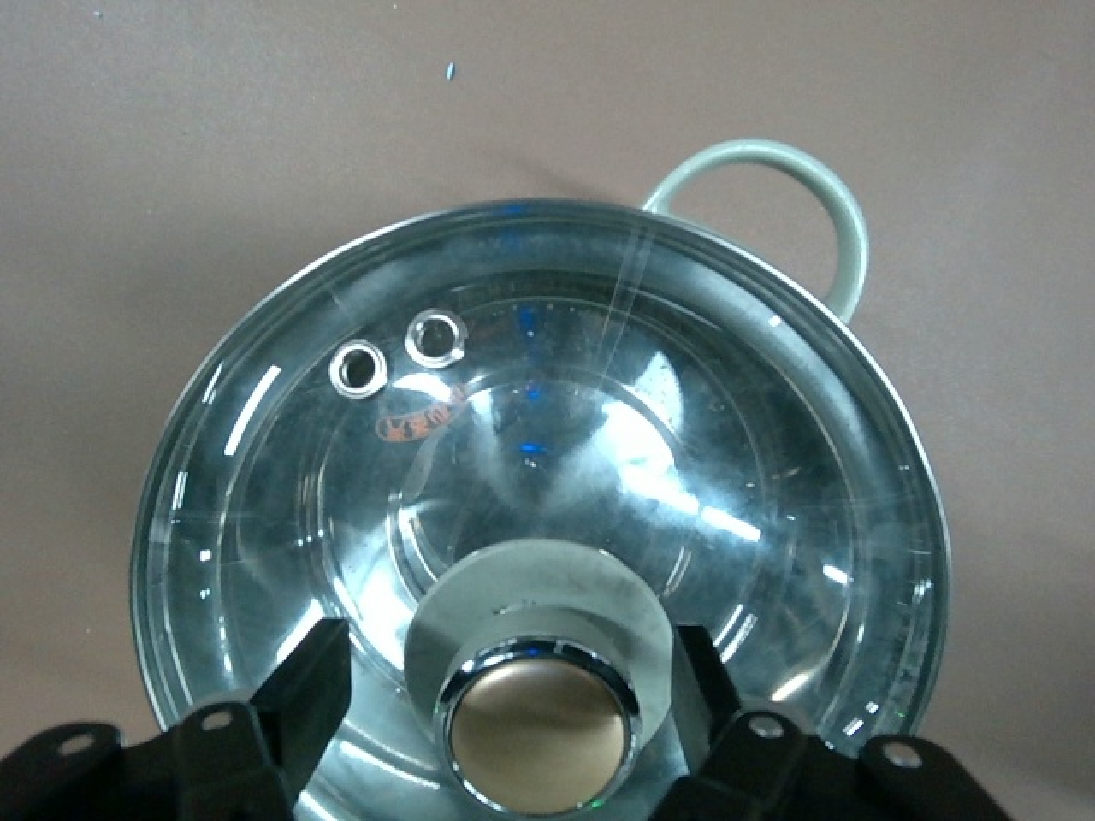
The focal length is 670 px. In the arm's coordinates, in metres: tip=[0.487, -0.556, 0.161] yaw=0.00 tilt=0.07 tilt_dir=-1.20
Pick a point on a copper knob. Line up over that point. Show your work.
Copper knob: at (534, 738)
Going straight down, the gripper lands at: (511, 668)
Gap right in the picture: about 0.005 m
Gap up in the picture: about 0.000 m
Picture right, in the arm's axes = (cos(yaw), sin(yaw)) = (cos(0.00), sin(0.00)) = (1.000, 0.000)
Picture up, in the arm's axes = (-sin(yaw), cos(yaw)) = (0.000, 1.000)
Move = gap right * picture right + gap up * picture up = 0.005 * (1.000, 0.000) + 0.000 * (0.000, 1.000) = (0.005, 0.000) m
New position = tip + move = (0.487, -0.556) + (0.005, 0.000) = (0.492, -0.556) m
Length of the move = sqrt(0.005^2 + 0.000^2) = 0.005 m
Lined up before moving (within 0.02 m)? 0.005 < 0.02, so yes
